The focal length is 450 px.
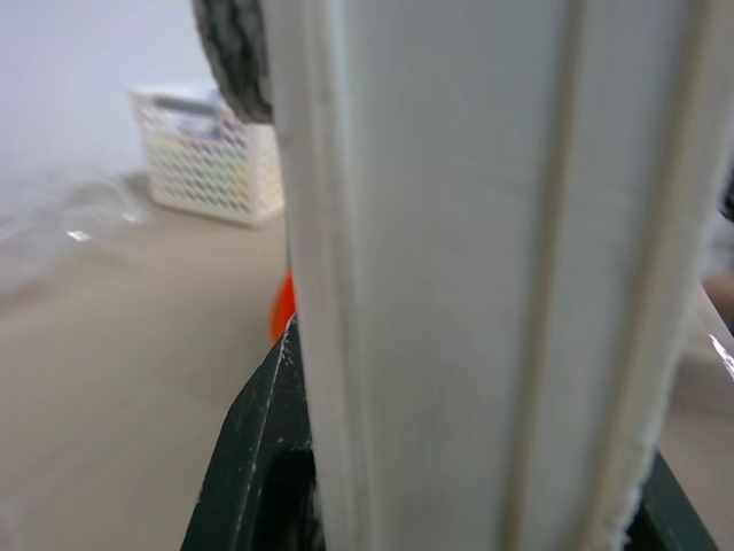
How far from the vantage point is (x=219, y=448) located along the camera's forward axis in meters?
0.062

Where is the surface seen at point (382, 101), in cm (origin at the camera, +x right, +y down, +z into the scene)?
(0.2, -2.0, 5.0)

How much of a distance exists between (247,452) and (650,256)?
2.29 inches

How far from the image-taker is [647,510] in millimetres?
64

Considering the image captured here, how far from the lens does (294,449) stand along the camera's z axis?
0.060m

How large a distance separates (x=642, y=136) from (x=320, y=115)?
0.122 feet

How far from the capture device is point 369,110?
5.1cm

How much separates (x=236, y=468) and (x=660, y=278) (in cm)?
6.0

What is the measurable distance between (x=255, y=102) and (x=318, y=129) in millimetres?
14

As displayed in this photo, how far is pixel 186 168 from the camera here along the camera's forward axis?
48.1 cm

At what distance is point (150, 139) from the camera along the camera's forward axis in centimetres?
47.6

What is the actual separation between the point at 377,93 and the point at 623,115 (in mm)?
28

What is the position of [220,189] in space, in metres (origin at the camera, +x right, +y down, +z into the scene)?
(-0.155, -0.092, 0.479)

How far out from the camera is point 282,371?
7.0cm

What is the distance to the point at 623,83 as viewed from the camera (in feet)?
0.165

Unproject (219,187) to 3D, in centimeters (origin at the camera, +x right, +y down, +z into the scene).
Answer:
(-15.6, -9.5, 47.8)

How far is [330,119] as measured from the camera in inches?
2.01
